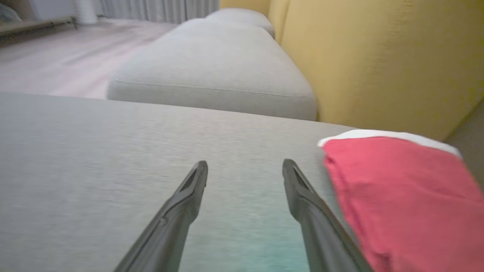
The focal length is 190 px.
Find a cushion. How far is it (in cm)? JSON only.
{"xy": [216, 66], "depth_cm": 49.7}
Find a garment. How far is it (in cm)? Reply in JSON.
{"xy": [410, 197], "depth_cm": 14.0}
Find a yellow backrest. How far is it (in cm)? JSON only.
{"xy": [387, 55], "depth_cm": 34.6}
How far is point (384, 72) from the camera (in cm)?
36.3
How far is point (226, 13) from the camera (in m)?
1.643
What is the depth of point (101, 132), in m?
0.211
